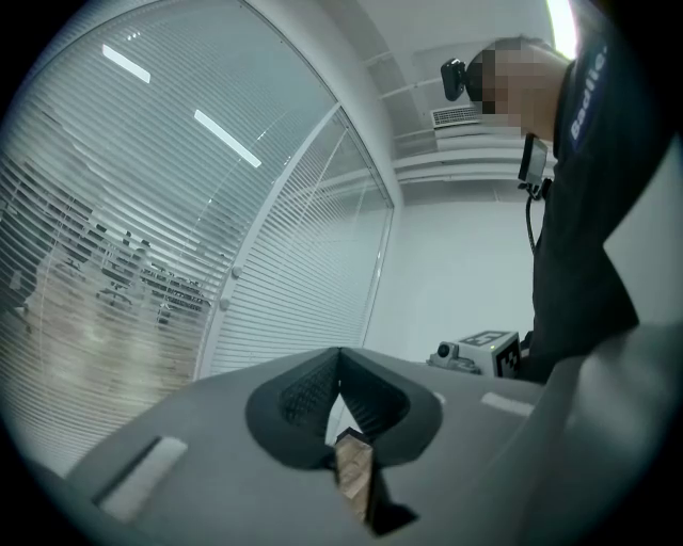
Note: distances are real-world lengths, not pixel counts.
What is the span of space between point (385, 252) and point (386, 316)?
0.446 meters

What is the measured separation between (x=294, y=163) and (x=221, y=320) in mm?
519

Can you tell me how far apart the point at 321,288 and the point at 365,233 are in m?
0.432

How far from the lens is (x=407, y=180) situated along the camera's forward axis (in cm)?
126.7

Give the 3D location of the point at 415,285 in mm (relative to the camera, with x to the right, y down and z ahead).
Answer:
(529, 98, 1097)

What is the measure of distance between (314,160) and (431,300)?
106.3 centimetres

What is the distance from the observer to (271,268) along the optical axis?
0.460 meters

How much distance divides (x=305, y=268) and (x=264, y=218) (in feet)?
0.739

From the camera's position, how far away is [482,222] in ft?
3.474

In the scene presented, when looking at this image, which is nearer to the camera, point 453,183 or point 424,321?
point 424,321

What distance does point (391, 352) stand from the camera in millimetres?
973

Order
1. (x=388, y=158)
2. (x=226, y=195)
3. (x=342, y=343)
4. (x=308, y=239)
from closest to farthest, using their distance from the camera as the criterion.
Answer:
(x=226, y=195) → (x=308, y=239) → (x=342, y=343) → (x=388, y=158)

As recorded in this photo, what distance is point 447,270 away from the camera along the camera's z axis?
1045 mm

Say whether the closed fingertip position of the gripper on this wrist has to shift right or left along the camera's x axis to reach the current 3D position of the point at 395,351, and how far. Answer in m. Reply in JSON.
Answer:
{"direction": "right", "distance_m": 0.341}

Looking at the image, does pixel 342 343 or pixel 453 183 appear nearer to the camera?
pixel 342 343

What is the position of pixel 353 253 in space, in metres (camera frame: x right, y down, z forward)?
(0.059, -0.093, 0.808)

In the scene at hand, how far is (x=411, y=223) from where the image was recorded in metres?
1.328

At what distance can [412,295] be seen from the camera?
3.530 feet

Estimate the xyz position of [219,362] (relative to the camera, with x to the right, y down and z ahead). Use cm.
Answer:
(-32.9, 24.4, 33.8)

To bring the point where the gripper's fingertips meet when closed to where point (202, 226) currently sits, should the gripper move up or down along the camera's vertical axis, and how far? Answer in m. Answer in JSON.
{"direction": "up", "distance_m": 0.166}

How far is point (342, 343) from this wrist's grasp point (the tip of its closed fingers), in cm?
72.3

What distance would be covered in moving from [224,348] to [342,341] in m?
0.540

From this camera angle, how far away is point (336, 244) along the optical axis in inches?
27.61

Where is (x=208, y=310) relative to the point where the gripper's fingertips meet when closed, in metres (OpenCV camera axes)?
(-0.339, 0.044, 0.218)

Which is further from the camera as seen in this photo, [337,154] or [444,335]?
[444,335]

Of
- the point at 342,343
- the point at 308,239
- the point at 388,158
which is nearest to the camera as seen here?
the point at 308,239

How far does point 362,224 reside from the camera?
2.813 ft
